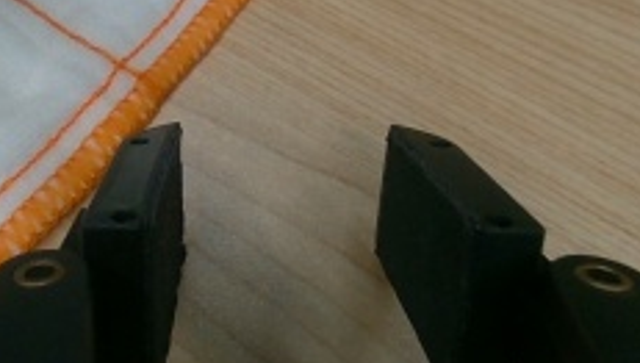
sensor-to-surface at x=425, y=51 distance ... 5.5 in
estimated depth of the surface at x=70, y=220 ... 4.3 in
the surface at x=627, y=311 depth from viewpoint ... 2.6 in
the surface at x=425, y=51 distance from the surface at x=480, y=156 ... 1.1 in
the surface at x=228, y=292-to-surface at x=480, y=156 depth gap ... 0.9 in
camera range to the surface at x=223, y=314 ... 4.2 in
